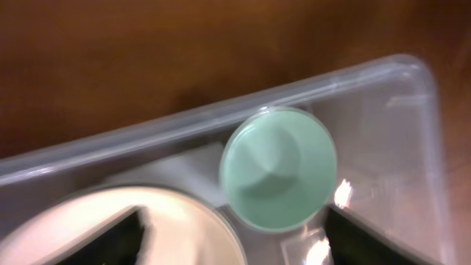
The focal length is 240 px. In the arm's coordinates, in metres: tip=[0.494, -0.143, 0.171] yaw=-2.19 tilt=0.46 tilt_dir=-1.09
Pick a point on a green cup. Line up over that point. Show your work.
Green cup: pixel (278, 168)
Where the gripper would land: (200, 155)
Offset right in the image ≈ 0.084 m
Offset up in the image ≈ -0.013 m
Image right, in the arm's axes = (cos(yaw), sin(yaw)) = (cos(-2.19), sin(-2.19)) = (-0.580, -0.814)
Image up, in the arm's axes = (-sin(yaw), cos(yaw)) = (0.814, -0.580)
Move = offset right × image right + offset up × image up = 0.084 × (-0.580, -0.814) + (-0.013) × (0.814, -0.580) = (-0.059, -0.061) m
Goal = tip + move = (0.494, -0.143) + (-0.059, -0.061) = (0.435, -0.204) m
Length of the move = √((-0.059)² + (-0.061)²) = 0.085 m
Lined up already (within 0.02 m)? 0.085 ≥ 0.02, so no
